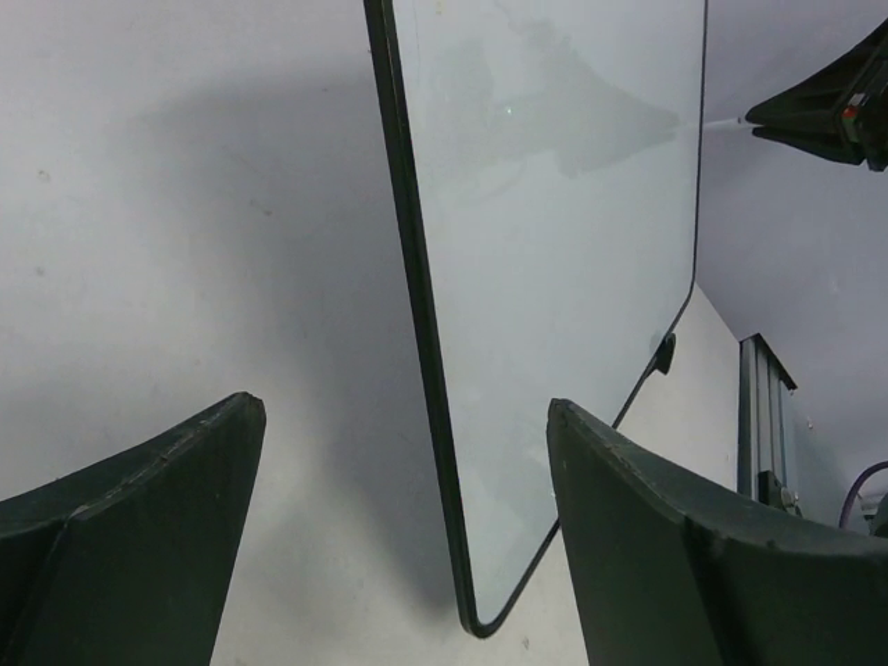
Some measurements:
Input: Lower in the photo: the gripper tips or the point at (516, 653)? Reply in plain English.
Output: In the photo, the point at (516, 653) appears lower than the gripper tips.
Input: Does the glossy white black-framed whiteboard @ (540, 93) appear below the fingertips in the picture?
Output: No.
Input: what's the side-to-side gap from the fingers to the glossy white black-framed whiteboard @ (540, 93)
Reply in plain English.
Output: Probably 1.9 inches right.
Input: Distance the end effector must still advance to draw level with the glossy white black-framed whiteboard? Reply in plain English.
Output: Close to 5.3 inches.
